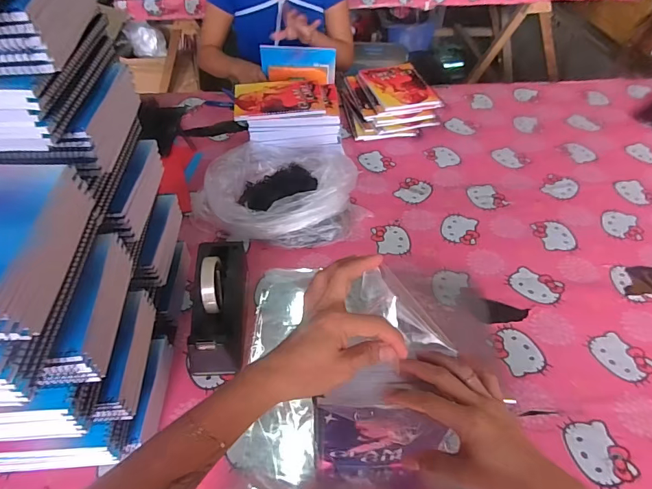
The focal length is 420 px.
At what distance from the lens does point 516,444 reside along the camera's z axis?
37.2 cm

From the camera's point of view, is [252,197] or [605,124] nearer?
[252,197]

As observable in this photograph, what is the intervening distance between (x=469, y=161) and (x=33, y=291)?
0.947 meters

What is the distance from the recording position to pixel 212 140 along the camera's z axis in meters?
1.084

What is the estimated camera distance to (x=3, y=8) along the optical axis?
0.309 metres

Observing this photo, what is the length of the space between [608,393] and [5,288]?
0.758 m

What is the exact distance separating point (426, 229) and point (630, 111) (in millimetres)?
755

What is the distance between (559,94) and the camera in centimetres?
122.6

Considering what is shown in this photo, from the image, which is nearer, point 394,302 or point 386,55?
point 394,302

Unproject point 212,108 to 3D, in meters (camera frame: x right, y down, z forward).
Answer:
(-0.339, -0.402, 1.207)

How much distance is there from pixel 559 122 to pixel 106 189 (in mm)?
1141

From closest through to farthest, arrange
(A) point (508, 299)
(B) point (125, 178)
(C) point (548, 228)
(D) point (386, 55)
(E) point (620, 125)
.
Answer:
(B) point (125, 178)
(A) point (508, 299)
(C) point (548, 228)
(E) point (620, 125)
(D) point (386, 55)

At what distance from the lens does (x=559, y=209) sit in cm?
91.7

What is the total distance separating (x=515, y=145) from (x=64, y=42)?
3.318 ft

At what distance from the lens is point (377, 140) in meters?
1.080

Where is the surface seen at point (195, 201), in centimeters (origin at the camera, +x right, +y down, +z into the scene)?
(-28.7, -9.5, 89.2)

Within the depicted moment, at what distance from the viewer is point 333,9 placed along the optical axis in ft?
4.113

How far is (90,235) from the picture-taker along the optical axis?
0.432m

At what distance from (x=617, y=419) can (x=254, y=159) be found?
0.775m

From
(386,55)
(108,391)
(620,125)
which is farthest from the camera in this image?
(386,55)

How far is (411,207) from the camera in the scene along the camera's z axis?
90.9cm

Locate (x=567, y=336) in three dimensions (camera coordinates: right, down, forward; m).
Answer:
(0.392, 0.150, 0.705)

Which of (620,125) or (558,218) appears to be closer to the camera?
(558,218)
